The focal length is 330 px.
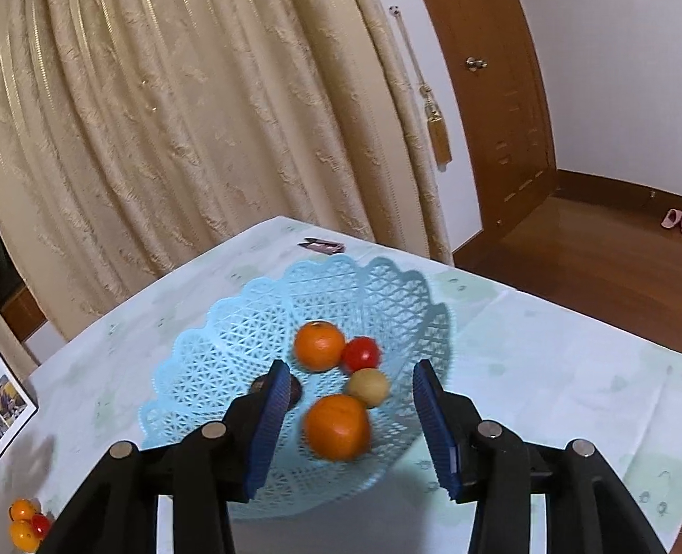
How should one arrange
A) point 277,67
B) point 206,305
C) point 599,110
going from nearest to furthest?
point 206,305
point 277,67
point 599,110

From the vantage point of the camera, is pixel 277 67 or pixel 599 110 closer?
pixel 277 67

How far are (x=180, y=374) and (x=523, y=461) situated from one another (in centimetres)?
24.2

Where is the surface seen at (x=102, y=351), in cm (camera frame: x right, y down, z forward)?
(-39.3, 11.8, 41.7)

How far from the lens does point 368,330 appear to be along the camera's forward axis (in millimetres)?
246

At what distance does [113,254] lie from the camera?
0.67 m

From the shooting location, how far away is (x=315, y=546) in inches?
5.00

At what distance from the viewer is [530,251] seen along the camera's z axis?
1525 mm

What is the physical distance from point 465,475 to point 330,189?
0.91m

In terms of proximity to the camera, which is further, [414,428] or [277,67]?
[277,67]

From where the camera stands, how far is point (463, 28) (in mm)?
1124

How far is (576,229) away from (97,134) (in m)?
2.18

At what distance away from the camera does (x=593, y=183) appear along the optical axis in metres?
1.69

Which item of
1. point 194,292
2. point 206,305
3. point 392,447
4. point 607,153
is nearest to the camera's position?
point 392,447

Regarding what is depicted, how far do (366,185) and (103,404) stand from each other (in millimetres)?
866

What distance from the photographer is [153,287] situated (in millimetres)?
521

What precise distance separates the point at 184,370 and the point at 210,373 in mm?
23

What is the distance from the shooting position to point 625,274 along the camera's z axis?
111.9cm

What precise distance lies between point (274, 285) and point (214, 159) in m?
0.64

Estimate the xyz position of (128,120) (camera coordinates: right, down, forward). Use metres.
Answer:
(-0.532, -0.396, 0.612)

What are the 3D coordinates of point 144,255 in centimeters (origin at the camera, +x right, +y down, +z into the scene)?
(-51.5, -6.0, 74.0)

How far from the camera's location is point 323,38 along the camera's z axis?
73.6cm

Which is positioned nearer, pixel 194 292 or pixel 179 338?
pixel 179 338
